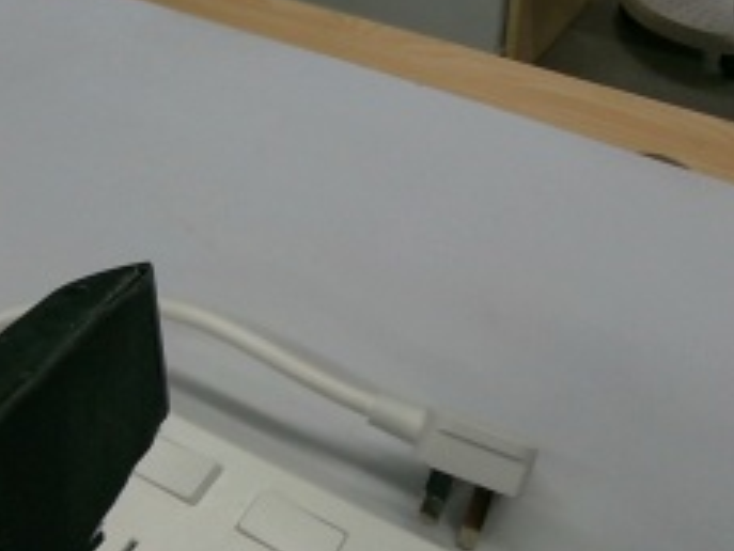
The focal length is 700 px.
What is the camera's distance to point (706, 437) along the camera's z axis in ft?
0.802

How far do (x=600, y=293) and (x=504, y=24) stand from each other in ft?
4.283

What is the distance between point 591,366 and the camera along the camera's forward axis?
269 millimetres

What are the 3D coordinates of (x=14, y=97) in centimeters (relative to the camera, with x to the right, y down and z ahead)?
(-21.0, -10.7, 42.4)

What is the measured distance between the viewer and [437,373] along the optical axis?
0.883 ft

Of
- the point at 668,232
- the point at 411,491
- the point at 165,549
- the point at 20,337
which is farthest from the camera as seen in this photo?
the point at 668,232

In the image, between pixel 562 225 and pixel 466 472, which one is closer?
pixel 466 472

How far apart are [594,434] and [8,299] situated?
24.5cm

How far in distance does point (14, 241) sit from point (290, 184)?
5.11 inches

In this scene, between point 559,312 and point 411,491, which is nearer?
point 411,491

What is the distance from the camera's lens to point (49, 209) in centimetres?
34.7

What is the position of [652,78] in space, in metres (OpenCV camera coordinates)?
(0.673, -0.464, 1.578)

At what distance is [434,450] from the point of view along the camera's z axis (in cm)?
20.9

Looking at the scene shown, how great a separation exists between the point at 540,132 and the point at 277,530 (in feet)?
0.876

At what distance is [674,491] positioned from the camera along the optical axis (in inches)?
9.10

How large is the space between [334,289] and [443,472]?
107 mm

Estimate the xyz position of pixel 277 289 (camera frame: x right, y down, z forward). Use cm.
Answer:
(-3.8, 0.6, 30.4)

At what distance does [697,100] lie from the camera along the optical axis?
1506 mm

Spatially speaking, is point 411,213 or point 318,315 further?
point 411,213

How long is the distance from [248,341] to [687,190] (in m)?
0.239

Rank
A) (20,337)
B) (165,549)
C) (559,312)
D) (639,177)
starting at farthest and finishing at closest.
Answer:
1. (639,177)
2. (559,312)
3. (165,549)
4. (20,337)

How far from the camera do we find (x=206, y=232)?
1.090 feet

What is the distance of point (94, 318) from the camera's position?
0.078 meters
